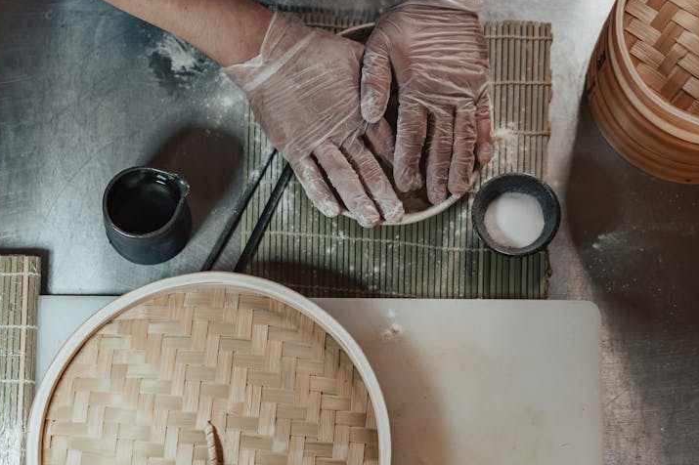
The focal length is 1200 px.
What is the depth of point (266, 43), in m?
0.927
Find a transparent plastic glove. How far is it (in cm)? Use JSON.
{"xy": [431, 86], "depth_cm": 93.3}
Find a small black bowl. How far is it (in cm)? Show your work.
Position in the image: (148, 214)
Endpoints: (139, 167), (155, 263)
Size in the image = √((155 - 139)² + (263 - 167)²) = 97 px
Actual size ≈ 7.4 cm
Distance from the camera = focal length × actual size / size in the image = 1200 × 7.4 / 97 = 91.5 cm
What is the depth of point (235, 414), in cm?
80.7
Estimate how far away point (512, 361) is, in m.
0.892
